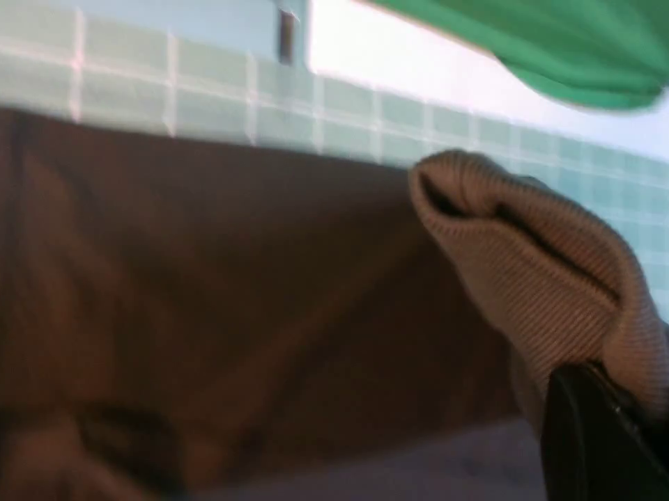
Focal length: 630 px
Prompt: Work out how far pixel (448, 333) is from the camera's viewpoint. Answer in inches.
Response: about 17.7 inches

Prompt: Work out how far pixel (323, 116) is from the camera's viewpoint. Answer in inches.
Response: about 16.5 inches

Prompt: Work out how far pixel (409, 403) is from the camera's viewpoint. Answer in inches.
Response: about 16.8 inches

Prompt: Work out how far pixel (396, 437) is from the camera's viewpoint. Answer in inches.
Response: about 16.4 inches

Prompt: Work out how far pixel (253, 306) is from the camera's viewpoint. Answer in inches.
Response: about 14.9 inches

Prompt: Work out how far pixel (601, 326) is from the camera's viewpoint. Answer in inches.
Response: about 4.1 inches

